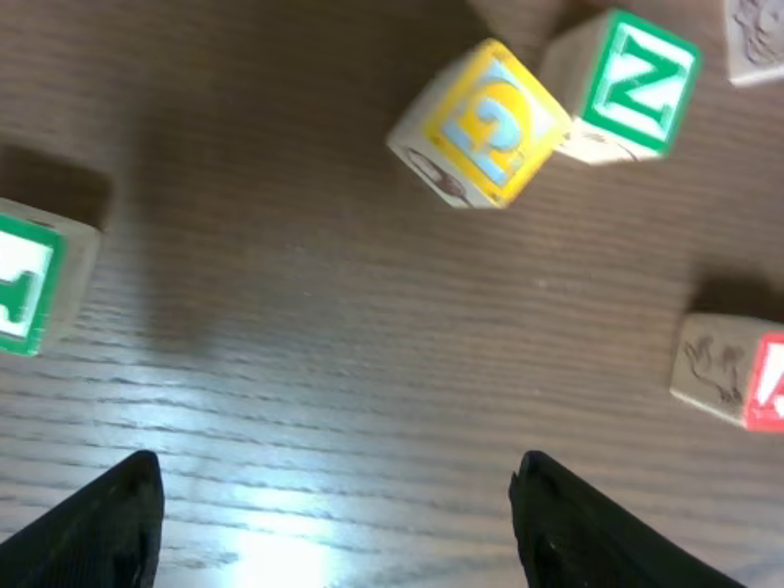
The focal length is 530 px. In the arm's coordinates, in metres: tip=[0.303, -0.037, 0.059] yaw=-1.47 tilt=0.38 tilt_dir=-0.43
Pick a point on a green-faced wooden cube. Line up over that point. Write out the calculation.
Green-faced wooden cube: at (621, 67)
Going straight down, the gripper lands at: (284, 373)
Error right in the image ≈ 0.083 m
Error up in the image ≈ 0.086 m
Image right, in the arm's axes = (cos(yaw), sin(yaw)) = (cos(-1.47), sin(-1.47)) = (0.101, -0.995)
Image up, in the arm's axes = (-sin(yaw), cos(yaw)) = (0.995, 0.101)
Move = error right * image right + error up * image up = 0.083 * (0.101, -0.995) + 0.086 * (0.995, 0.101) = (0.094, -0.074) m
Target = tip + move = (0.303, -0.037) + (0.094, -0.074) = (0.397, -0.111) m
Distance to move = sqrt(0.094^2 + (-0.074)^2) = 0.120 m
Lined up before the move (within 0.02 m)? 0.120 >= 0.02, so no
